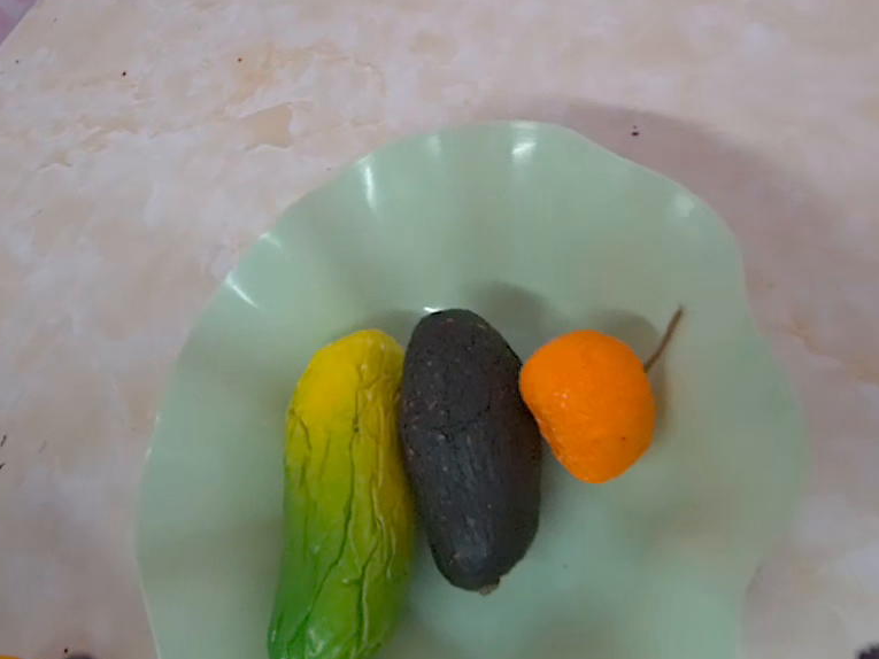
Q: Which way would you flick the orange-yellow fruit near (588,394), right or left from the camera's view, to widen its gap to the yellow-green fruit near (352,509)?
A: Right.
Q: Splitting the image down the middle and listing items per half, on which half's list, left or right, does the orange-yellow fruit near (588,394) not appear?
A: Left.
